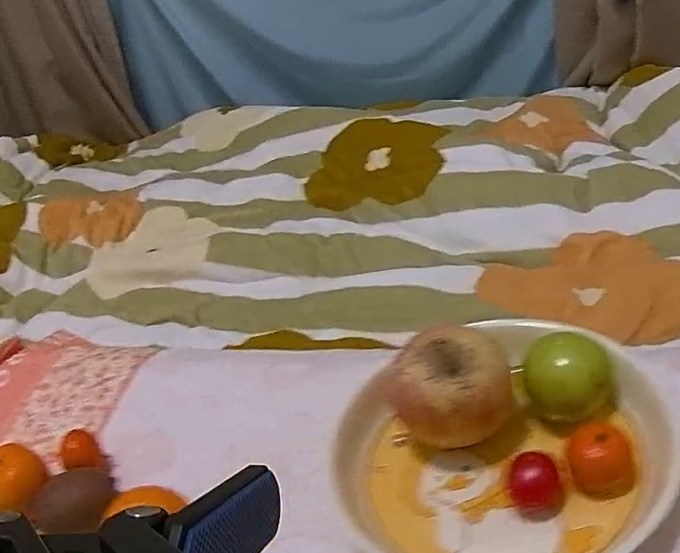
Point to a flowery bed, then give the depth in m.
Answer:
(382, 239), 0.928 m

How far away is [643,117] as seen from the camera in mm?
1058

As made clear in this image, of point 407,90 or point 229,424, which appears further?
point 407,90

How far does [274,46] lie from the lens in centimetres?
159.8

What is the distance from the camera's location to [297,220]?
103.3cm

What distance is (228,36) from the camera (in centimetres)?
161.8

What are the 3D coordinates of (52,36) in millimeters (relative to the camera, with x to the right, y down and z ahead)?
(-792, -634, 1511)

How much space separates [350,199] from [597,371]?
0.729 m

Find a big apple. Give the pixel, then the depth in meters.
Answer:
(453, 384), 0.336 meters

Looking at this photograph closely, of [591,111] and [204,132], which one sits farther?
[204,132]

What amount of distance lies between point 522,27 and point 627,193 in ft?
2.542

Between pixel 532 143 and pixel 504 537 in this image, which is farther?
pixel 532 143

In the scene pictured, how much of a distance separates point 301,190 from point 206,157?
0.339 meters

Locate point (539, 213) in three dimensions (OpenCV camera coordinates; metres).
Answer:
(0.275, -0.090, 0.862)

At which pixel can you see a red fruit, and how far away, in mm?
(536,479), 309 mm

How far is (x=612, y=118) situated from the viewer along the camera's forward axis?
1140 mm

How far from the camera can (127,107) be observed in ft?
5.441

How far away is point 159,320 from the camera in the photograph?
94.0cm

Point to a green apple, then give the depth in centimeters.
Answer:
[569, 374], 34.1 centimeters

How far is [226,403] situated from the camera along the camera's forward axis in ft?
1.503

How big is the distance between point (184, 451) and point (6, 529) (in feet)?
1.184
